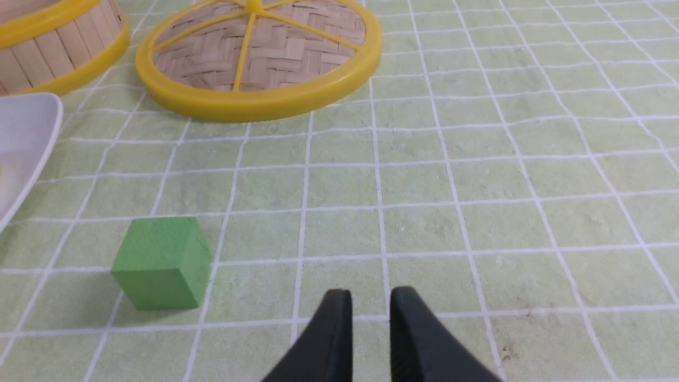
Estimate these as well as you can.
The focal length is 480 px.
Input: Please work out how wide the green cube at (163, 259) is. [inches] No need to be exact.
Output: 2
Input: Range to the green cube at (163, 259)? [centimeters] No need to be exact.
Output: 24
